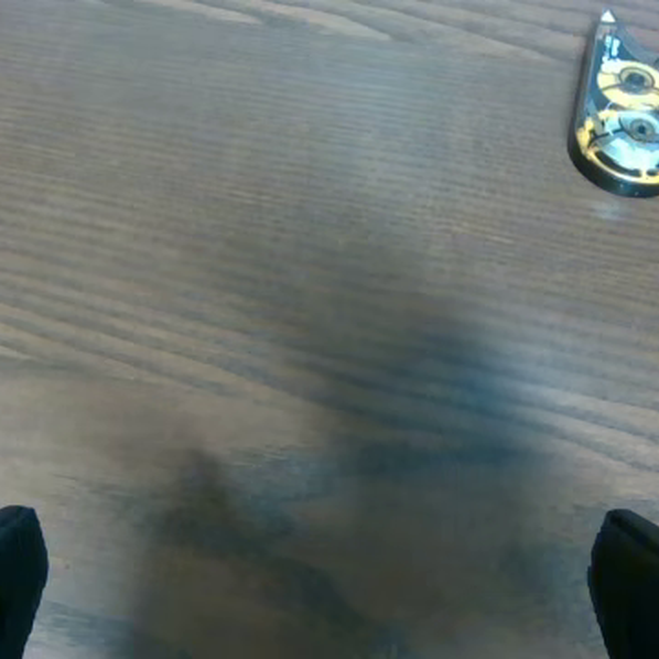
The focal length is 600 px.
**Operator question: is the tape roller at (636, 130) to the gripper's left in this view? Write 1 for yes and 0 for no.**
0

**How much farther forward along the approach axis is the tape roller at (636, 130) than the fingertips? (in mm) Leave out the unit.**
165

